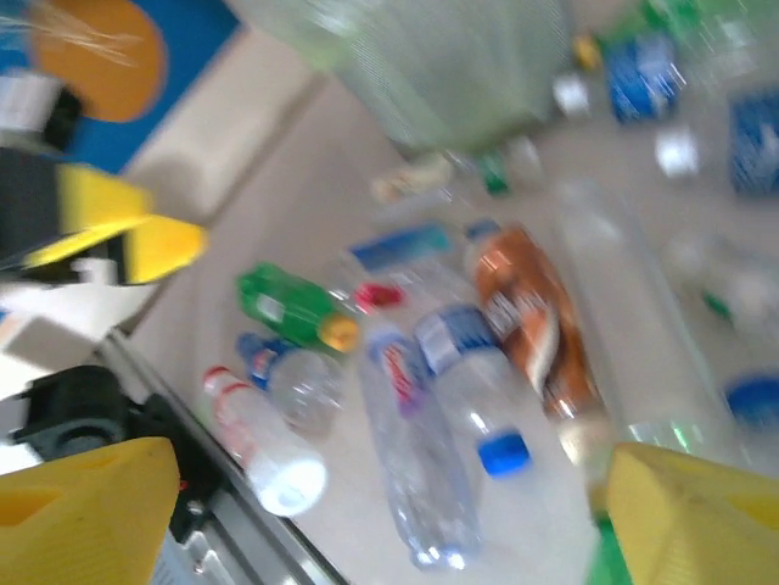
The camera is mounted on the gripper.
If a banner gradually covered the image from the bottom up, which of the green bottle at 293,305 or the blue cap at 504,453 would be hidden first? Answer in JSON.
Answer: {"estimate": "the blue cap"}
To line the white-labelled bottle at 285,472 up vertically with the blue cap at 504,453 in the picture, must the white-labelled bottle at 285,472 slide to the right? Answer in JSON.
Answer: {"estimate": "yes"}
If this photo were flipped left-to-right, would the green bottle at 293,305 appear to the right or left of the blue cap at 504,453? Answer in JSON.
Answer: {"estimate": "right"}
Is the gripper's right side, from the camera's view, the side facing the white-labelled bottle at 285,472? Answer in JSON.
Answer: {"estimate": "no"}
If someone viewed this photo upside down, would the green bottle at 293,305 look higher than the blue cap at 504,453 to them? Answer in JSON.
Answer: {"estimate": "no"}
